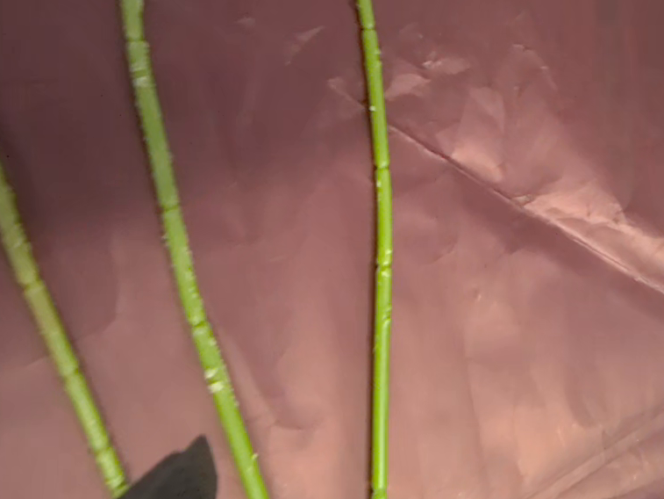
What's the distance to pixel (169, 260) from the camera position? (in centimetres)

21.2

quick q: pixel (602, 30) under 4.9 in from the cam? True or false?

False

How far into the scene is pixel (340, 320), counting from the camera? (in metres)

0.229

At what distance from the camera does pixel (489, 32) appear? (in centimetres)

24.0

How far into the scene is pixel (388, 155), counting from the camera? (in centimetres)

23.0

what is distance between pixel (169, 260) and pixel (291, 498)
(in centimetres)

8.6

